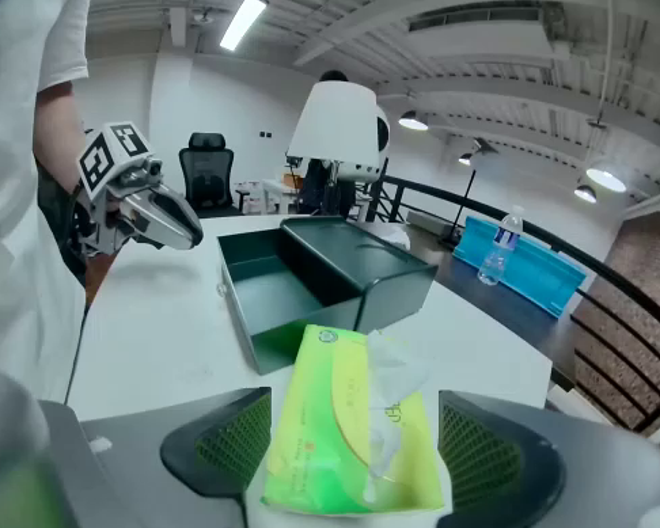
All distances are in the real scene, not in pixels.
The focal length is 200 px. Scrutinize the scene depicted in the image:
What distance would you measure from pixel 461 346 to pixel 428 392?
10.9 centimetres

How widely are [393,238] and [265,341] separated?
59.5 centimetres

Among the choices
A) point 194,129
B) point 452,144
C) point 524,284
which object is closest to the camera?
point 524,284

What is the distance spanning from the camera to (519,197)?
3.56 m

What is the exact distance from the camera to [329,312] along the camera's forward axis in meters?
0.19

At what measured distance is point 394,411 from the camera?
100 mm

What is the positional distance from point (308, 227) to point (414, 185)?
170.2cm

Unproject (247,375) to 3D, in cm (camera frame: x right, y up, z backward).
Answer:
(-8.5, -10.9, -18.1)

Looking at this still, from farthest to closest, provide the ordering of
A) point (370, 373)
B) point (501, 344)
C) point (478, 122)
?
point (478, 122) > point (501, 344) > point (370, 373)

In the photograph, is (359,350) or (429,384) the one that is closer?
(359,350)

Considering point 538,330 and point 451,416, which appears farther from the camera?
point 538,330

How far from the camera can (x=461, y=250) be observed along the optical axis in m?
0.63

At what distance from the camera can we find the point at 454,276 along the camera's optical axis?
488 millimetres

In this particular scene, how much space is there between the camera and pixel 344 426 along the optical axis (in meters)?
0.09

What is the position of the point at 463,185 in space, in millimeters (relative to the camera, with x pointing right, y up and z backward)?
(3238, 2052, -4399)

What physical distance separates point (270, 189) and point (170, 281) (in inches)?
58.10

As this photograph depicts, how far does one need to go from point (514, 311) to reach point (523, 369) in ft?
0.73

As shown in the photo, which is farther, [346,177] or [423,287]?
[346,177]

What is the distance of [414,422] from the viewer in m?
0.09

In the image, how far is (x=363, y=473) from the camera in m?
0.07

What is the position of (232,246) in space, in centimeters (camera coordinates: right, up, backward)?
(-16.8, 3.3, -34.5)

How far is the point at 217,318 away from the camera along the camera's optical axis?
24.6cm

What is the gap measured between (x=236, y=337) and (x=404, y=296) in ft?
0.70
